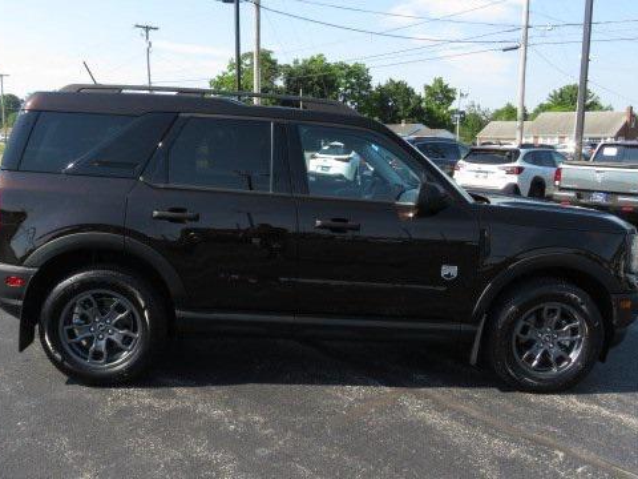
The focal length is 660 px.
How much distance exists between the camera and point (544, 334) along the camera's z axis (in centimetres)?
452

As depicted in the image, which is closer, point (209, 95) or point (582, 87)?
point (209, 95)

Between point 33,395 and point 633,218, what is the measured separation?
37.6 feet

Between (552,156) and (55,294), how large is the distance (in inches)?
550

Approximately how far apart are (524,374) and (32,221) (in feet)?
11.0

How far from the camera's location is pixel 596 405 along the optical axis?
14.3ft

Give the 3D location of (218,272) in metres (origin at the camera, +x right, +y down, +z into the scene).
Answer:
(-0.64, 0.21, 4.22)

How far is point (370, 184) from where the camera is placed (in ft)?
14.3

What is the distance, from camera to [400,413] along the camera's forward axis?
408 cm

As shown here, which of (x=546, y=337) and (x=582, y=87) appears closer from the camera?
(x=546, y=337)

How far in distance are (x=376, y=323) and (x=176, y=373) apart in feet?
4.81

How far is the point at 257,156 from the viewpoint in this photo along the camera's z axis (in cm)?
430

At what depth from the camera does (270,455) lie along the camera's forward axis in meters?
3.47

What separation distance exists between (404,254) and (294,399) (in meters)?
1.16

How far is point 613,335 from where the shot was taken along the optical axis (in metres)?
4.58

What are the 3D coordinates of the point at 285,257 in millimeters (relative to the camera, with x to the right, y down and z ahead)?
(-217, 114, 4211)

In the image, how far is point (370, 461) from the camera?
136 inches

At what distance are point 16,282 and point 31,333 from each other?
0.40m

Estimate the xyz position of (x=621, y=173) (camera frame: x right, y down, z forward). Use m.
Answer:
(5.47, -1.19, 12.10)

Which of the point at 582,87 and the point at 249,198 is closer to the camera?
the point at 249,198

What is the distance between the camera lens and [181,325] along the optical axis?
4310 millimetres
